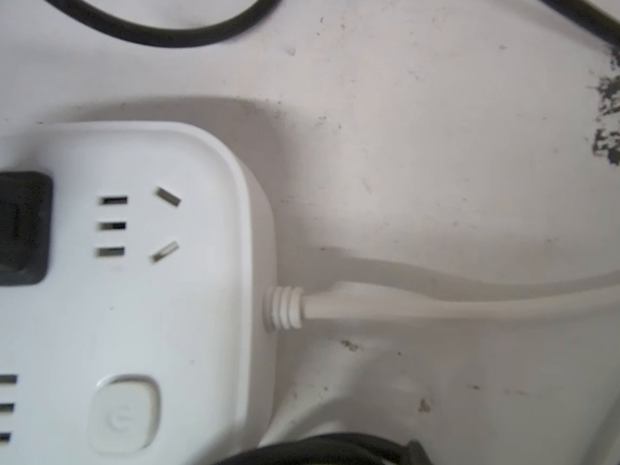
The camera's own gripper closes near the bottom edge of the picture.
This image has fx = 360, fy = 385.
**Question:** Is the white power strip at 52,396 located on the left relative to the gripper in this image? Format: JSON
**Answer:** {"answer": true}

